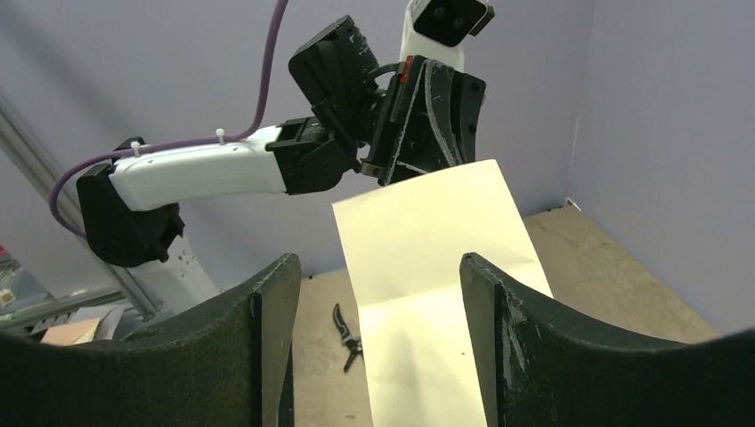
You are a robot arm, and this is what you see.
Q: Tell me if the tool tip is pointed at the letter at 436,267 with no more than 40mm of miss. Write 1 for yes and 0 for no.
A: 0
